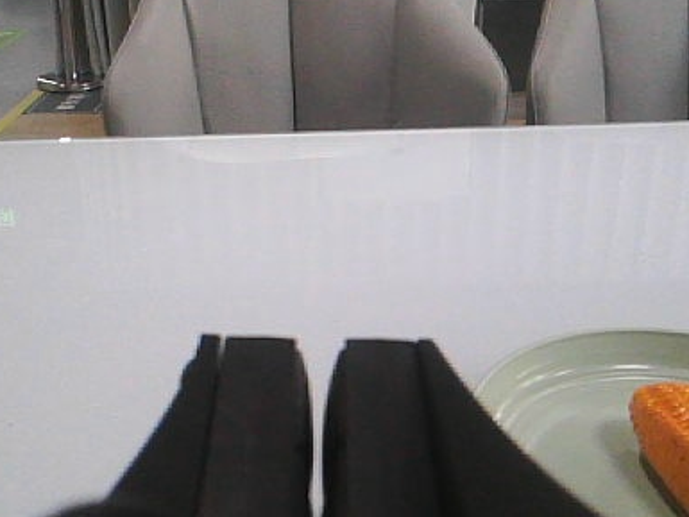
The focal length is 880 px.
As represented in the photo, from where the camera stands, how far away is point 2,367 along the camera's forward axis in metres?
0.50

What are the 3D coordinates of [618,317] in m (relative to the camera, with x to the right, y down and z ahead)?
(0.165, 0.035, 0.539)

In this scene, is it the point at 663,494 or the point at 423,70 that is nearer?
the point at 663,494

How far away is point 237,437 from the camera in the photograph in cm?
9.2

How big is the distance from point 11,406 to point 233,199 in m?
0.31

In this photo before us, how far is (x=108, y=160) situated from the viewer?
820 mm

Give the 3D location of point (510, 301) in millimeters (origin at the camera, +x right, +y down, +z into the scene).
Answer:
(105, 27, 560)

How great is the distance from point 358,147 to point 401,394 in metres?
0.76

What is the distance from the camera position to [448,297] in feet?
1.86

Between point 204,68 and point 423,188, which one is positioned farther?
point 204,68

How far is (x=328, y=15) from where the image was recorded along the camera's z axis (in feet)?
3.69

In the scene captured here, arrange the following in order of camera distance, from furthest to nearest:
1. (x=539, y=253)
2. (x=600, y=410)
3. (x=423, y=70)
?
(x=423, y=70), (x=539, y=253), (x=600, y=410)

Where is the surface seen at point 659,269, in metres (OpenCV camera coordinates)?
(0.210, 0.007, 0.597)

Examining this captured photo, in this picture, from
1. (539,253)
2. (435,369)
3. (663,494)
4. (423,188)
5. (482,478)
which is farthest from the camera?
(423,188)

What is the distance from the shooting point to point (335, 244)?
645 mm

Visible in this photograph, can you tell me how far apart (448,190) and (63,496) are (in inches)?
17.14

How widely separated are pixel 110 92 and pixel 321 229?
0.46 metres

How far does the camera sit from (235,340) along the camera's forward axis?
0.361 feet

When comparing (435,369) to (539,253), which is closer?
(435,369)

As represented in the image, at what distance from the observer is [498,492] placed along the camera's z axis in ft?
0.26

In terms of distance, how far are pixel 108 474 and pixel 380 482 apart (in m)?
0.35

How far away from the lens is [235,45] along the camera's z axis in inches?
43.56

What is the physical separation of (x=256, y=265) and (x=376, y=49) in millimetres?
583
